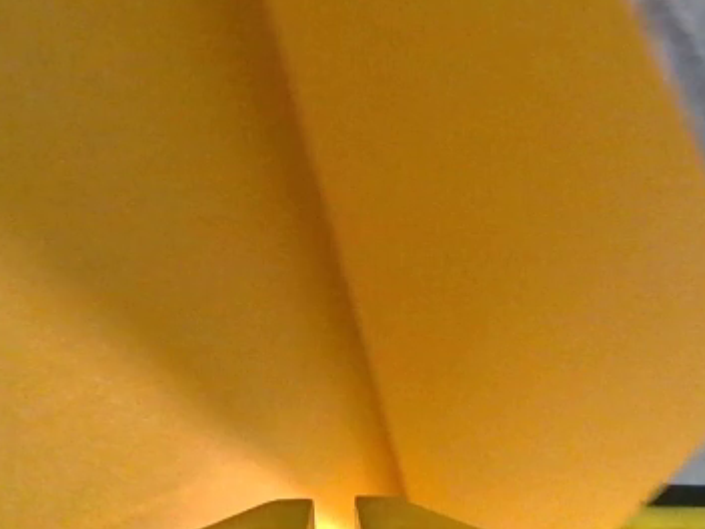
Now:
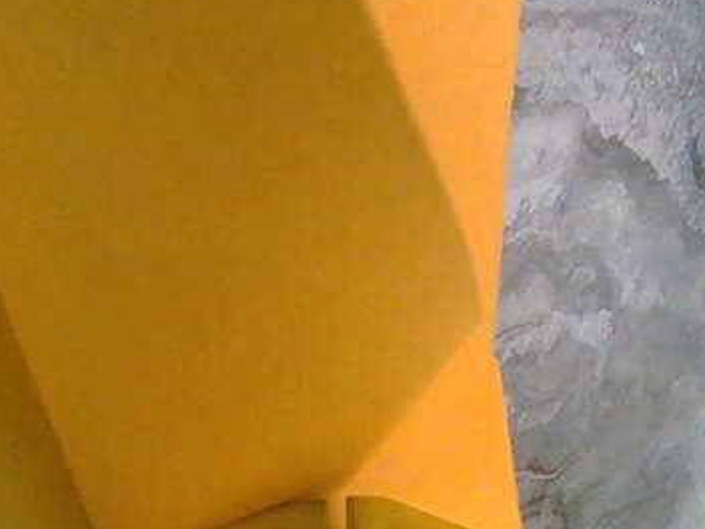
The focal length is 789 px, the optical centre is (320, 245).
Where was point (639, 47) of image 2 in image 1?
out of view
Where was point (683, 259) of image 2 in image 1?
out of view
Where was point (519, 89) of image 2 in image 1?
out of view
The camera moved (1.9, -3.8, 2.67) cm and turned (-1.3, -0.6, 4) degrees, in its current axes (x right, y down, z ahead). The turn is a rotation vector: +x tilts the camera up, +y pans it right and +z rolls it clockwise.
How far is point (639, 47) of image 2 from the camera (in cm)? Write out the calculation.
Same point in image 1: out of view, so can't triangulate
Estimated depth: about 11.8 cm
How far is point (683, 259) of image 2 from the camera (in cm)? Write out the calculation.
Same point in image 1: out of view, so can't triangulate
Estimated depth: about 15.5 cm
